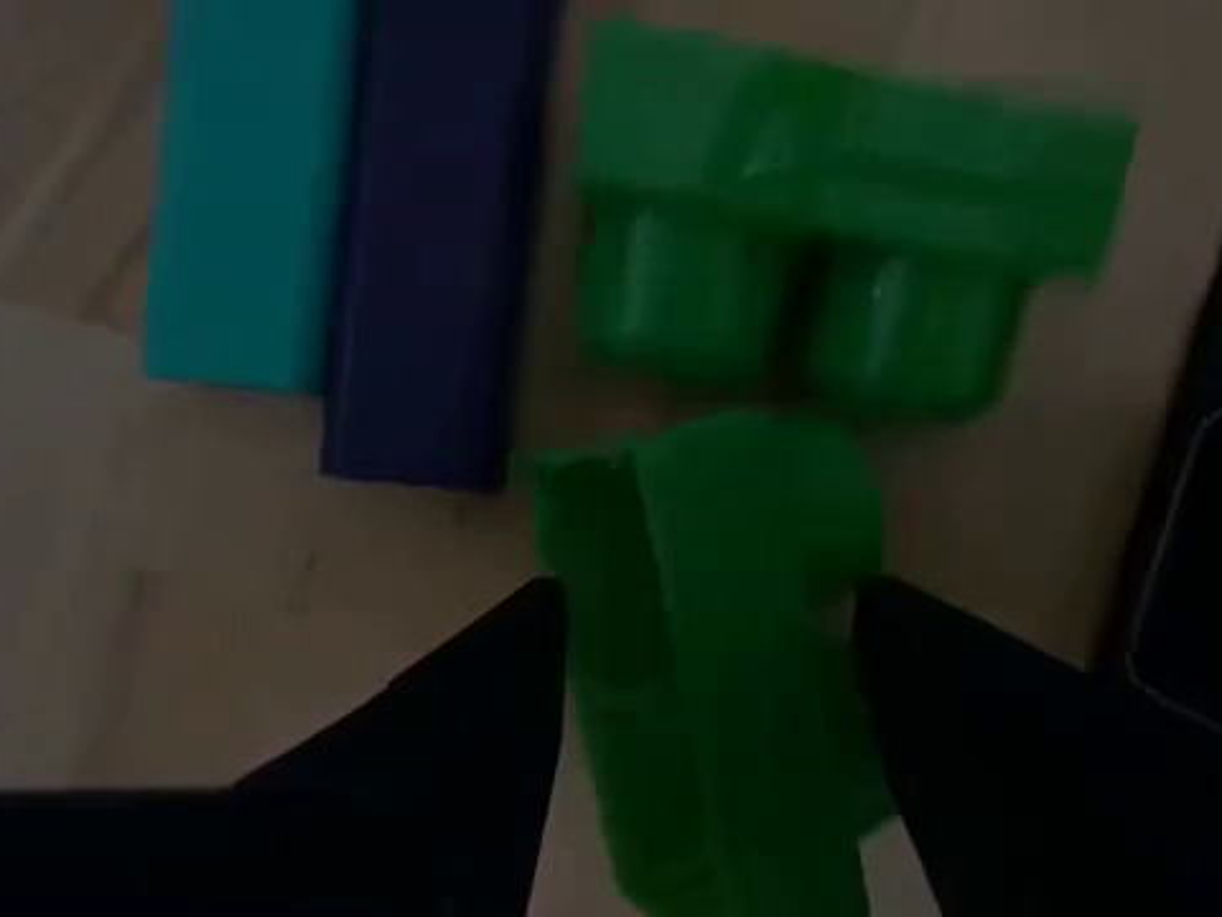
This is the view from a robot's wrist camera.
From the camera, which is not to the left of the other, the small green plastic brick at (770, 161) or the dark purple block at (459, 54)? the small green plastic brick
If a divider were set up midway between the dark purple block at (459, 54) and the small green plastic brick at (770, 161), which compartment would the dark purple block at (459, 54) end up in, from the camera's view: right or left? left
